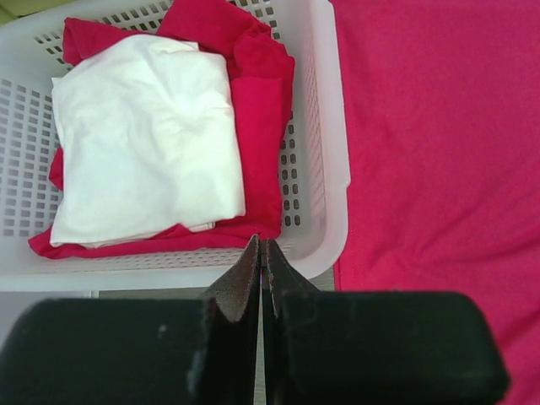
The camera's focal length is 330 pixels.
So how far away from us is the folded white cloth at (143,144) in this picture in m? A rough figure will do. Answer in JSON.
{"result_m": 0.31}
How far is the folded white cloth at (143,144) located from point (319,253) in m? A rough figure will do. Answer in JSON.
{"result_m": 0.20}
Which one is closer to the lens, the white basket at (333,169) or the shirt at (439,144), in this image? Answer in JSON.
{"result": "white basket"}
